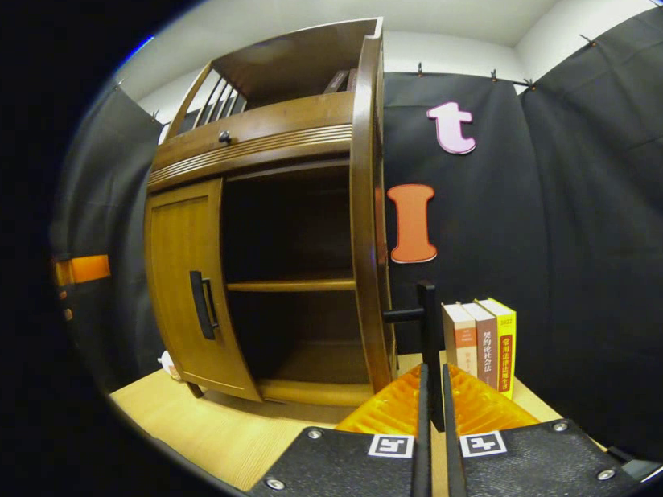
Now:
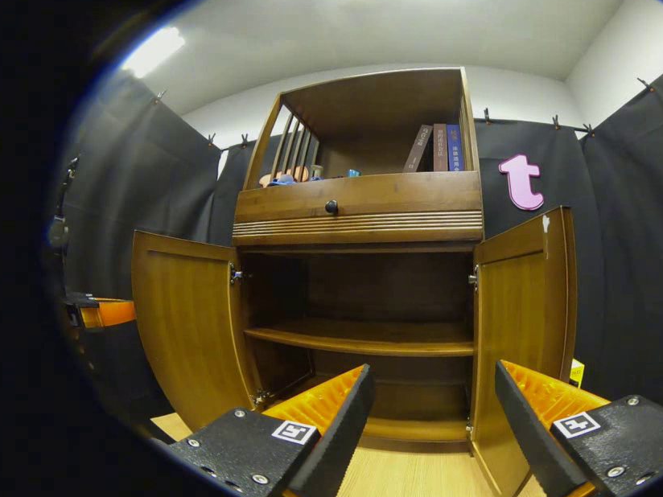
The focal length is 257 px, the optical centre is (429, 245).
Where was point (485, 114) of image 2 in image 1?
[418, 68]
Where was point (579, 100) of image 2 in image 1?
[526, 62]
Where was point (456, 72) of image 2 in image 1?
[372, 22]
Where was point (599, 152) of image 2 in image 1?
[538, 102]
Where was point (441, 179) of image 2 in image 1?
[325, 100]
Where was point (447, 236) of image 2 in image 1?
[324, 148]
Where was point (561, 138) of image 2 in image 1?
[498, 90]
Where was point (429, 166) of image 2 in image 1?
hidden
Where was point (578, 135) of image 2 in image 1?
[518, 88]
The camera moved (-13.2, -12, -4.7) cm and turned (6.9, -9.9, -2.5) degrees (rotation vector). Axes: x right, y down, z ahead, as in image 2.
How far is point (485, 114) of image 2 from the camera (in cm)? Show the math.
Match in image 1: (418, 68)
Lens distortion: too large to triangulate
Depth ≈ 126.7 cm
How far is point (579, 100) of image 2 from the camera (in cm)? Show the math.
Match in image 1: (526, 62)
Lens distortion: too large to triangulate
Depth ≈ 186.6 cm
